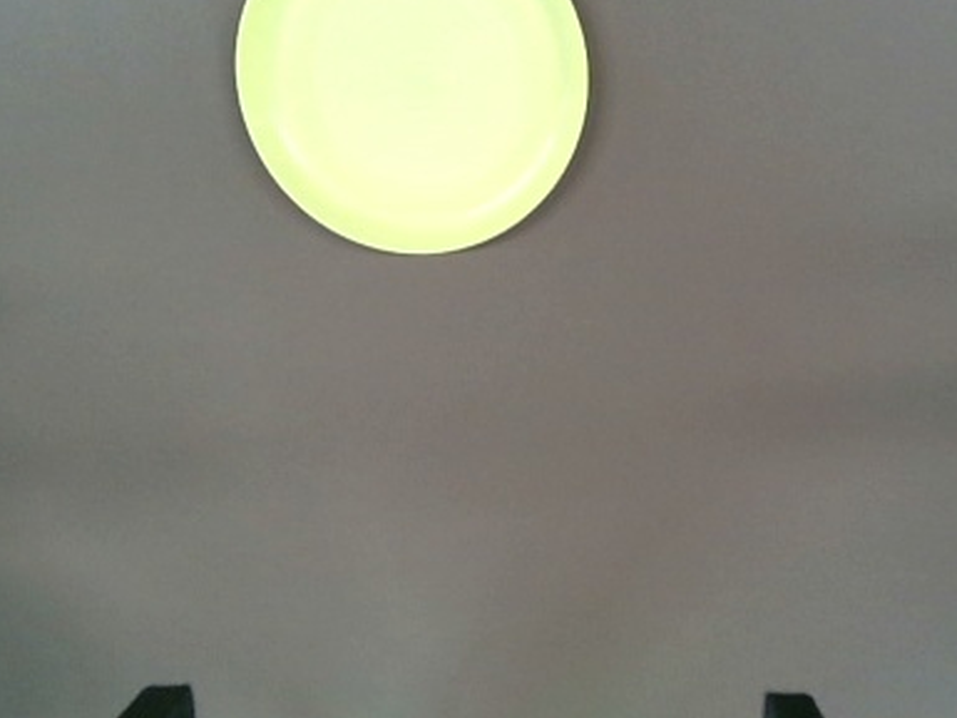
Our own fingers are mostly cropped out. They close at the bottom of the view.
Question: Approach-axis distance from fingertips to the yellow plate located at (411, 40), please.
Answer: 37.2 centimetres

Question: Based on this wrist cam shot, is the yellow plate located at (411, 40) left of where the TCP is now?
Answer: yep

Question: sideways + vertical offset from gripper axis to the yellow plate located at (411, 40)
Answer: left by 6.1 centimetres, up by 19.1 centimetres

